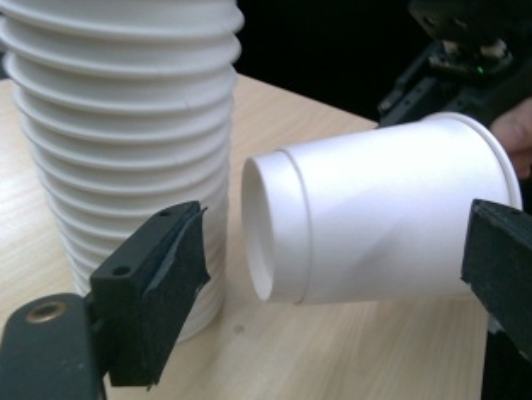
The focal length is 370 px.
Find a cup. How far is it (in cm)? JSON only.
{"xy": [381, 220], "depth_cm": 14.2}
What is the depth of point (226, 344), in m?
0.232
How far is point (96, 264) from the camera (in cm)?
18.2
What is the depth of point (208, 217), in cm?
19.2
